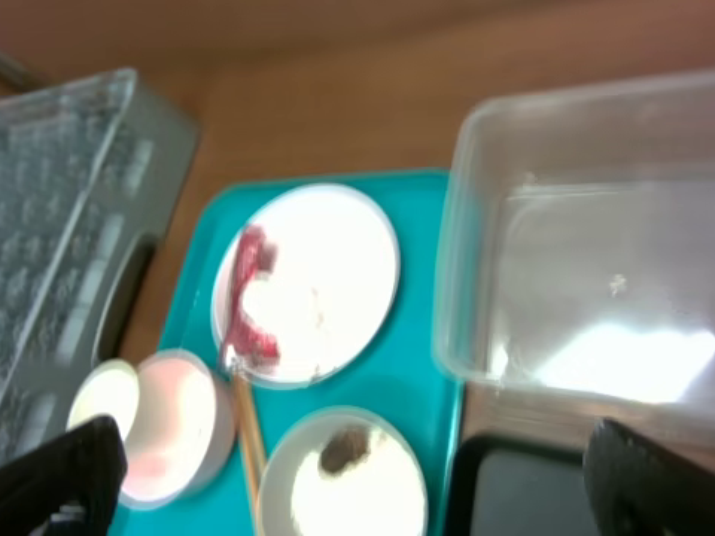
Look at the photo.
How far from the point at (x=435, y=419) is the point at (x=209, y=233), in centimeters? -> 31.0
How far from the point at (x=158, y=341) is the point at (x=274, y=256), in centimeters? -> 16.0
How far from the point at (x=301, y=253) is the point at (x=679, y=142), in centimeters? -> 31.1
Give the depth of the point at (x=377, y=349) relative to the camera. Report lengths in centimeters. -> 39.9
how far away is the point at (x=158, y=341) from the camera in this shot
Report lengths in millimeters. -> 504
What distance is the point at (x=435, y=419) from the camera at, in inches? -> 14.1
